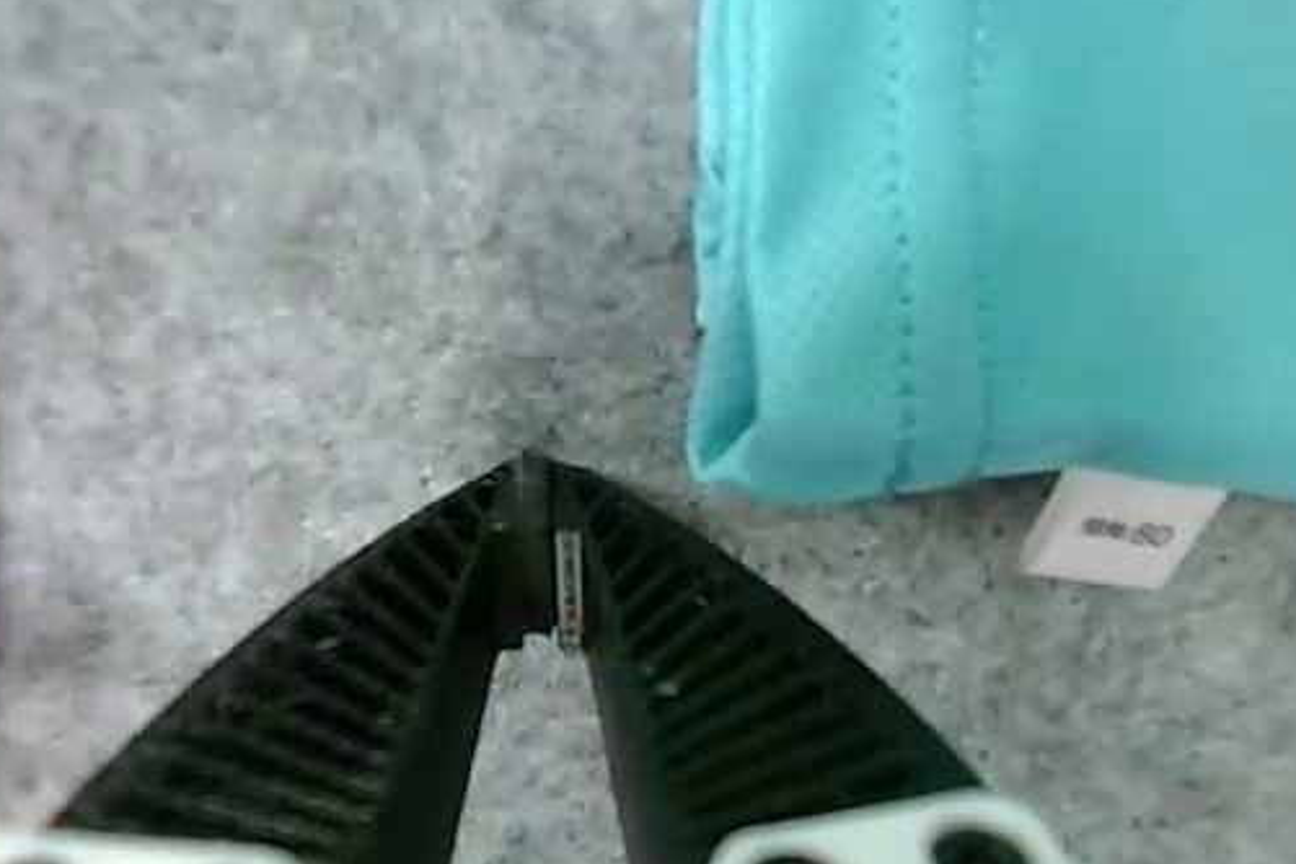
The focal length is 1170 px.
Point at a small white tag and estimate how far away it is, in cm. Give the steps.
Location: (1105, 529)
Opposite edges: (1038, 519), (1194, 541)
Size in the image = √((1194 − 1038)² + (541 − 519)²) = 158 px
True size ≈ 1.7 cm
Depth = focal length × true size / size in the image = 1170 × 1.7 / 158 = 12.6 cm
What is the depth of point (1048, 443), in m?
0.109
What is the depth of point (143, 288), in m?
0.116
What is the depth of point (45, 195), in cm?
11.3
